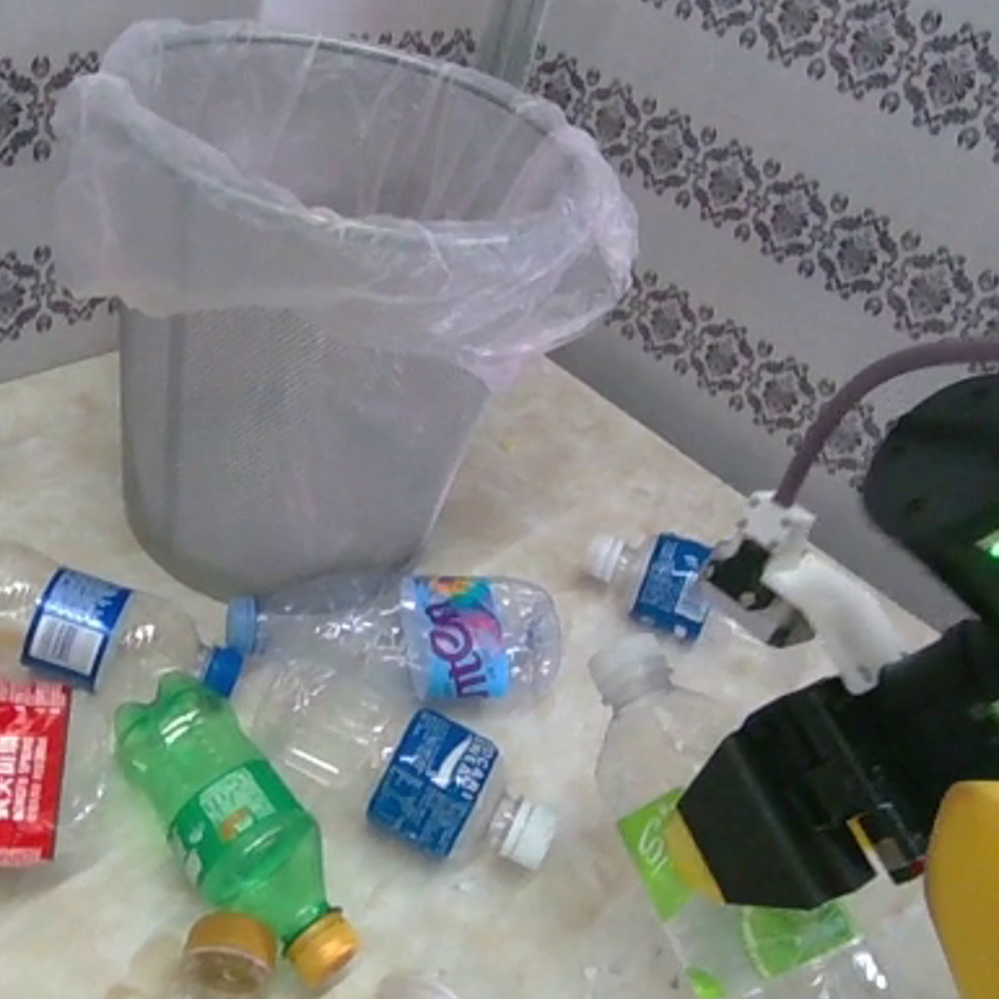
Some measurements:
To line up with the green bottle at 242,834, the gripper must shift left.
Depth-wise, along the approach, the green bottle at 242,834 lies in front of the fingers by 26.7 cm.
